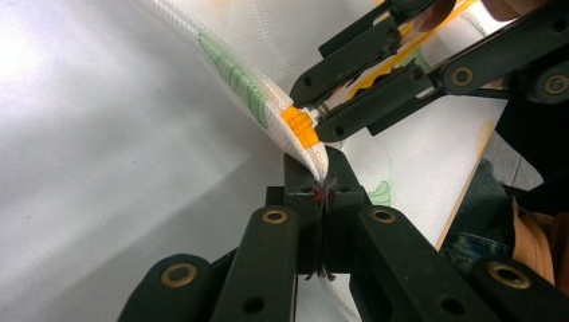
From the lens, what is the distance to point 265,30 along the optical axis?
0.167m

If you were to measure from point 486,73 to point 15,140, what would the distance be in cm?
17.3

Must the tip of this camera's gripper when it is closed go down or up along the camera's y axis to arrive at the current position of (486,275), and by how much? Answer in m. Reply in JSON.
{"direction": "down", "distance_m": 0.020}

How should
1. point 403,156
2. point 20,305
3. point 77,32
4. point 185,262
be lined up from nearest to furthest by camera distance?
point 185,262
point 20,305
point 77,32
point 403,156

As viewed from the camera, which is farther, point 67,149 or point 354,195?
point 67,149

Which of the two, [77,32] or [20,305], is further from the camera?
[77,32]

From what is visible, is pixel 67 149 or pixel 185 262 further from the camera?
pixel 67 149

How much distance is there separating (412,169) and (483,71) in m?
0.074

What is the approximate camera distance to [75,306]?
96 mm

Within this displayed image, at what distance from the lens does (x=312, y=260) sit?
0.276 feet

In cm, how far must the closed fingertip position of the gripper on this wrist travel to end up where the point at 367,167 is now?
6.2

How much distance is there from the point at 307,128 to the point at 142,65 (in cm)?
8.9

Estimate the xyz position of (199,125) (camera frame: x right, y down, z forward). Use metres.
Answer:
(-0.040, -0.017, 0.138)

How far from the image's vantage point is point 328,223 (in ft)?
0.265

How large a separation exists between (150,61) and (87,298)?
0.102 metres

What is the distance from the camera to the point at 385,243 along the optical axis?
62 millimetres

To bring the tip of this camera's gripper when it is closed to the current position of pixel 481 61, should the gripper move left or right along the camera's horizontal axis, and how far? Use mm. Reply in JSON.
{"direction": "right", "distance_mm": 63}

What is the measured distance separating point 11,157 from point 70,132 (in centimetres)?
1.9

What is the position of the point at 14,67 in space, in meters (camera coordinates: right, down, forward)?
(-0.102, -0.035, 0.110)

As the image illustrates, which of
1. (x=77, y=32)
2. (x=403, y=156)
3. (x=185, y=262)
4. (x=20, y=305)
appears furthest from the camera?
(x=403, y=156)

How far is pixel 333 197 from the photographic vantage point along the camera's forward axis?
80 mm

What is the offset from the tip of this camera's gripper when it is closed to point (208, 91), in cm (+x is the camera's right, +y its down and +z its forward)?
(-4.8, -3.7, 3.4)

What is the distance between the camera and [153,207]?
115 mm

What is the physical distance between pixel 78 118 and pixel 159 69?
4.2 centimetres

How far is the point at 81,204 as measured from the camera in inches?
4.12

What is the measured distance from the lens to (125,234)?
108mm

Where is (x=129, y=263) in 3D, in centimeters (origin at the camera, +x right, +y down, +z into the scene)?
(-5.7, 3.8, 10.6)
